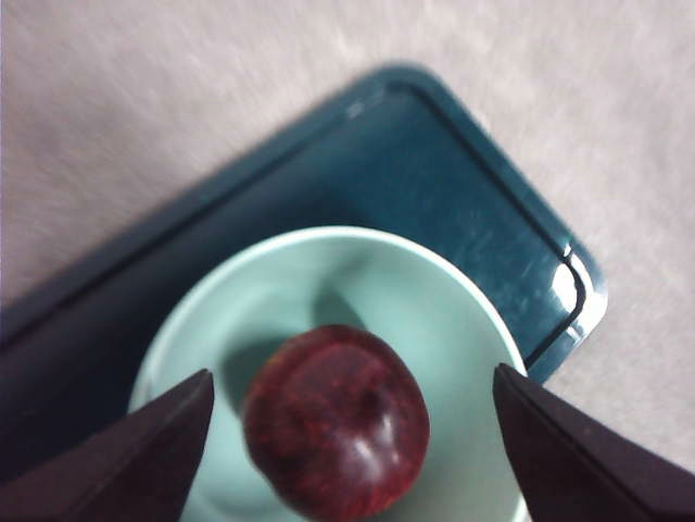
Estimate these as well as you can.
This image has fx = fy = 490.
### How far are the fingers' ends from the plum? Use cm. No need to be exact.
3

